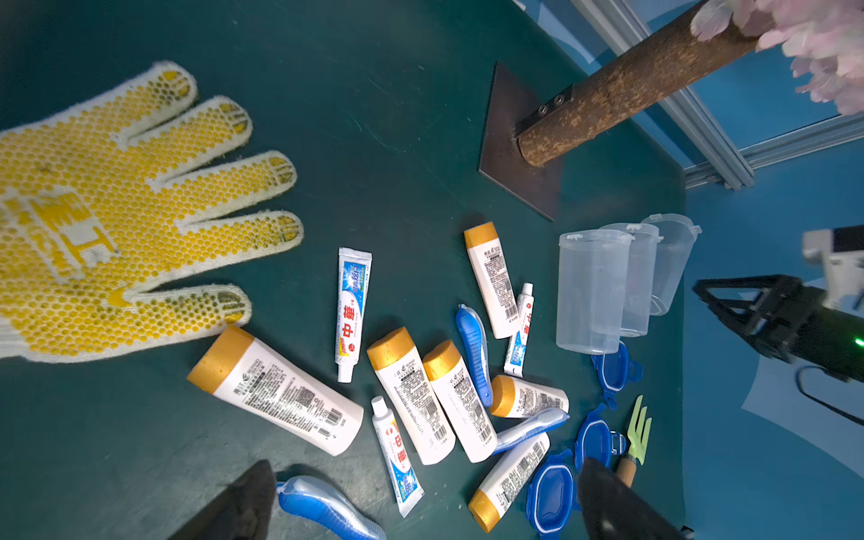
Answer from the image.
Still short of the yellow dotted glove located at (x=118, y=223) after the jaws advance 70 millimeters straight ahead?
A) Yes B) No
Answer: A
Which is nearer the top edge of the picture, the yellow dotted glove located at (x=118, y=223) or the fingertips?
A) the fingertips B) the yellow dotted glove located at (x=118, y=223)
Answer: B
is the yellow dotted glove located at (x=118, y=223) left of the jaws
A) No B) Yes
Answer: B
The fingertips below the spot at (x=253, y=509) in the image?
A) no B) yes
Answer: A
